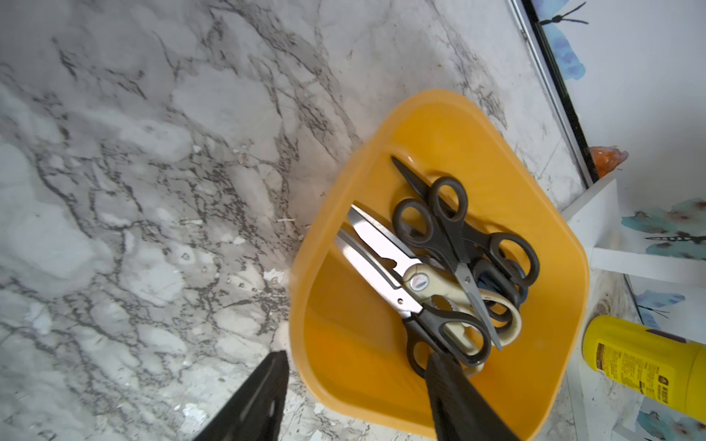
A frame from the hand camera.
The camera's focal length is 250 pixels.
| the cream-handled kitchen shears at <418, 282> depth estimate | 17.2 cm |
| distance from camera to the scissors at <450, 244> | 17.4 cm |
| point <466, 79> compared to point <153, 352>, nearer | Point <153, 352> |
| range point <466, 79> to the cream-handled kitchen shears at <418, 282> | 17.3 cm |
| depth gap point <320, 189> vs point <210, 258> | 2.5 cm |
